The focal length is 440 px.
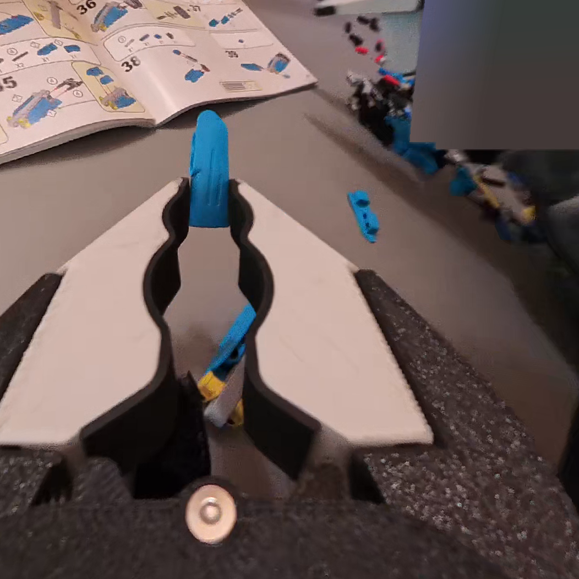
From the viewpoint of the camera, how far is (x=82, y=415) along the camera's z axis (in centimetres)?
6.5

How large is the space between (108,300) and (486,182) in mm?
445

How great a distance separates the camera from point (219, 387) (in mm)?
185

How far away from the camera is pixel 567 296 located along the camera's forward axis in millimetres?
441

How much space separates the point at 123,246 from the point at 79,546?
0.061 meters

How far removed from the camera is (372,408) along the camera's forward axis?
2.91 inches

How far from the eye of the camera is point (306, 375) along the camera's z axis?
0.077 meters

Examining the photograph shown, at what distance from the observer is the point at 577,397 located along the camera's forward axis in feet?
1.186

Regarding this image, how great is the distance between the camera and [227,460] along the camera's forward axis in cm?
19.0

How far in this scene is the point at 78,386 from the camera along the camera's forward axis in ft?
0.225

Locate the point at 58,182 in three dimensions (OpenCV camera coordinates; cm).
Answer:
(-11.2, -5.2, 19.5)

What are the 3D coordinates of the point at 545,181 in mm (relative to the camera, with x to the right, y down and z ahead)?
(179, -80, 345)

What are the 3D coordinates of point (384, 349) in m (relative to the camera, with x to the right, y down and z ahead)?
(0.015, 0.010, 0.083)

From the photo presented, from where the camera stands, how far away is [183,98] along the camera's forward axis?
251 mm
